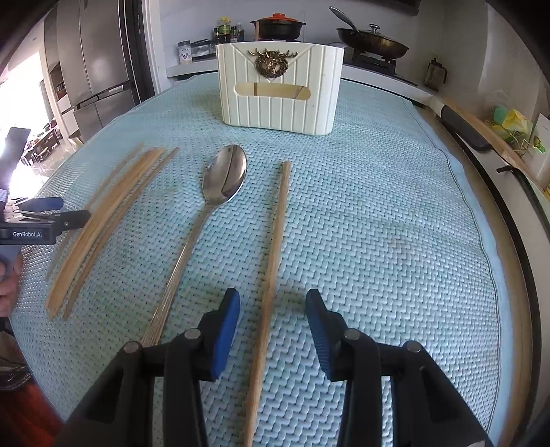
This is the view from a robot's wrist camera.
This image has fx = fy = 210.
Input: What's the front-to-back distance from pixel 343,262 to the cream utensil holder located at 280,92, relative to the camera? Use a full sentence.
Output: The cream utensil holder located at 280,92 is farther from the camera than pixel 343,262 by 2.7 in.
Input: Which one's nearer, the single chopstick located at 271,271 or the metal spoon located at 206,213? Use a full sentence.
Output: Comparing the single chopstick located at 271,271 and the metal spoon located at 206,213, the smaller distance from the camera belongs to the single chopstick.
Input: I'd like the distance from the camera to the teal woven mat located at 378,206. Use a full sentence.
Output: The z-distance from the camera to the teal woven mat located at 378,206 is 7.0 in.
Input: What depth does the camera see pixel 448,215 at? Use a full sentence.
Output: Judging by eye, pixel 448,215 is 6.8 in from the camera.
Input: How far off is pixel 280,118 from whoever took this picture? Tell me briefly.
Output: From the lens, pixel 280,118 is about 9.4 in away.
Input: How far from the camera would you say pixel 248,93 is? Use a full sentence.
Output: From where the picture was taken, pixel 248,93 is about 8.7 in away.
